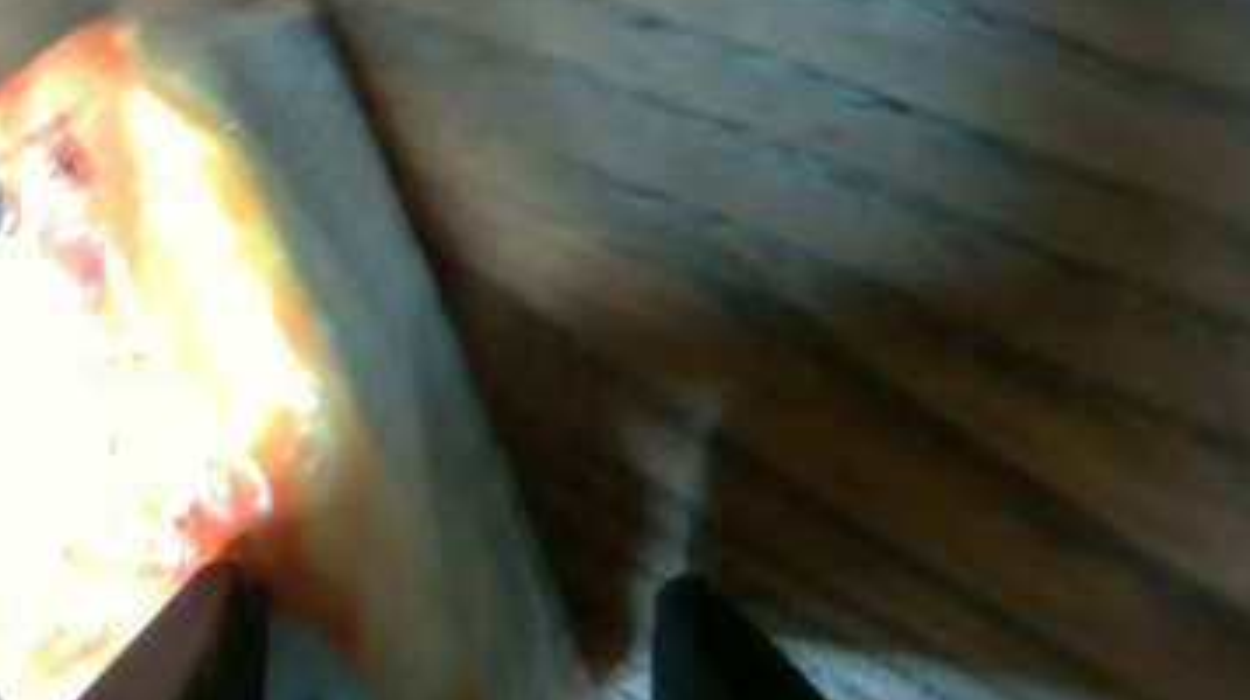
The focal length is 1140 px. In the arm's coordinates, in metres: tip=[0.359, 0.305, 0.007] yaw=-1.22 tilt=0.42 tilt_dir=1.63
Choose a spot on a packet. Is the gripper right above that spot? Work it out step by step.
Packet: pixel (113, 288)
Going straight down, the gripper lands at: (484, 629)
Error right in the picture ≈ -0.028 m
Error up in the picture ≈ 0.029 m
Picture right, in the arm's axes = (cos(yaw), sin(yaw)) = (cos(-1.22), sin(-1.22)) = (0.344, -0.939)
Picture up, in the arm's axes = (-sin(yaw), cos(yaw)) = (0.939, 0.344)
Move = error right × picture right + error up × picture up = -0.028 × (0.344, -0.939) + 0.029 × (0.939, 0.344) = (0.018, 0.036) m
New position = tip + move = (0.359, 0.305) + (0.018, 0.036) = (0.377, 0.341) m
Length of the move = √(0.018² + 0.036²) = 0.040 m
Lined up (within 0.02 m)? 0.040 ≥ 0.02, so no
